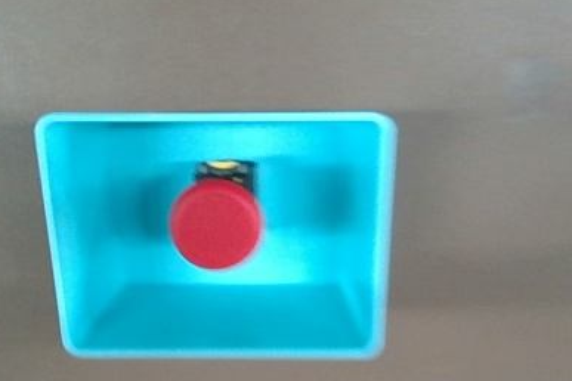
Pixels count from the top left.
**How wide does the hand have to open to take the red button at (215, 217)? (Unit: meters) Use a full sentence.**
To fit around the red button at (215, 217), the fingers should spread 0.036 m.

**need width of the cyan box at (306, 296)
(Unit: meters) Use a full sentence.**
Width-wise, the cyan box at (306, 296) comes in at 0.140 m.

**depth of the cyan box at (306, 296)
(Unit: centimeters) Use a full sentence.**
The distance from the camera to the cyan box at (306, 296) is 30.8 cm.

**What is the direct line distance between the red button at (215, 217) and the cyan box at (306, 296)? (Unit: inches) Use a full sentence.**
Between the red button at (215, 217) and the cyan box at (306, 296), the distance is 4.0 in.

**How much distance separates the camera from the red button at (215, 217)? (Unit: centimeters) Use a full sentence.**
From where the picture was taken, the red button at (215, 217) is about 22.4 cm away.

